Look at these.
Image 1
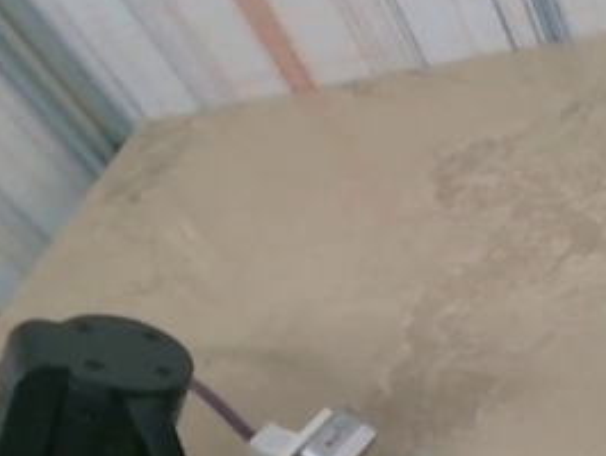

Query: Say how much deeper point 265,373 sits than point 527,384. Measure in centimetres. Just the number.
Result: 13.0
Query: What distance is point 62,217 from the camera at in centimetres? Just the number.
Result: 105.1
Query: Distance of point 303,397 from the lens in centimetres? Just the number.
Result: 58.9
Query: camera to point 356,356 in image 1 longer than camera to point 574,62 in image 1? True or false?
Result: False.
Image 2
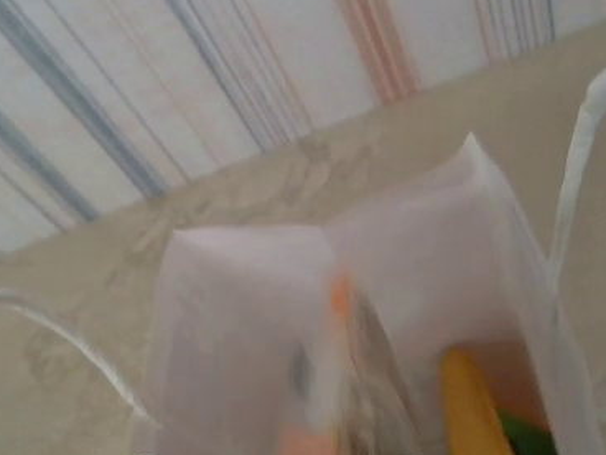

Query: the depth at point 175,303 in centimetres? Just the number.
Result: 21.2
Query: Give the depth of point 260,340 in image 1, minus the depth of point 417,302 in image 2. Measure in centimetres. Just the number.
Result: 39.9
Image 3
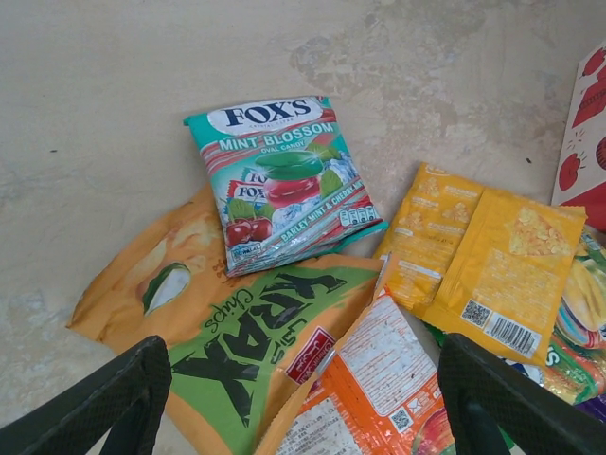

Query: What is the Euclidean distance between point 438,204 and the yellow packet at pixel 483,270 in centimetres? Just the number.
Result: 6.5
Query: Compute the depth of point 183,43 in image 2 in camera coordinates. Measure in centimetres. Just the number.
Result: 55.9
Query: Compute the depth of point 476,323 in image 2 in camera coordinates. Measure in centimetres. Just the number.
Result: 27.1
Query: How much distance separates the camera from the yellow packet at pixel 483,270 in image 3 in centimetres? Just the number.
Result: 26.1
